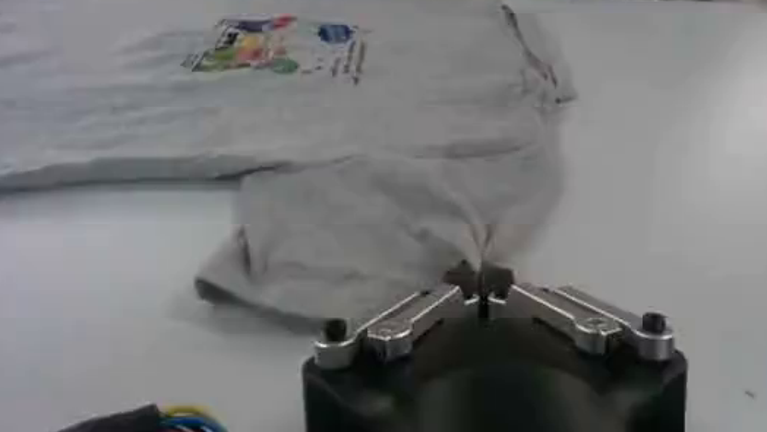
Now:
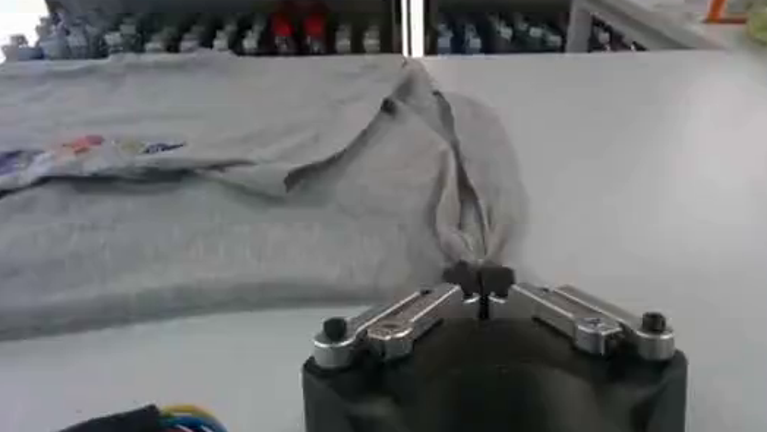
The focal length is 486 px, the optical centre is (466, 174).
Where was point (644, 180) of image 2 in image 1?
[645, 72]
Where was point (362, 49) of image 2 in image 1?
hidden
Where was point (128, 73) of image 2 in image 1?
out of view
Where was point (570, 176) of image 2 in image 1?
[594, 65]
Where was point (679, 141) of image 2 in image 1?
[679, 54]
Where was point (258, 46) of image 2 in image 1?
out of view
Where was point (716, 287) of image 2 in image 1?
[673, 121]
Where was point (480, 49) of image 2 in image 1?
hidden
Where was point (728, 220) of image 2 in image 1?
[695, 95]
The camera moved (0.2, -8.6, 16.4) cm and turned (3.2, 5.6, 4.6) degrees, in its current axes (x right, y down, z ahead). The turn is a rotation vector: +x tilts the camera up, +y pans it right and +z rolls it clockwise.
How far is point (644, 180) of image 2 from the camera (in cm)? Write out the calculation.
Same point in image 1: (645, 72)
Lens distortion: small
Without the rotation = (645, 72) rotated by (-3.2, -5.6, -4.6) degrees = (584, 91)
Disparity in y = 91 - 180 = -89 px
Pixels from centre = 91 - 174 = -83 px
Depth = (focal length * move down - pixels from centre * move ahead) / disparity = (486 * (-8.6) - (-83) * 16.4) / (-89) = (-4179.6 - (-1361.2)) / (-89) = -2818.4 / (-89) = 31.7 cm
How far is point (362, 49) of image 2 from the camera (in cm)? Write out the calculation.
Same point in image 1: hidden, so can't triangulate
Estimated depth ~ 124.0 cm
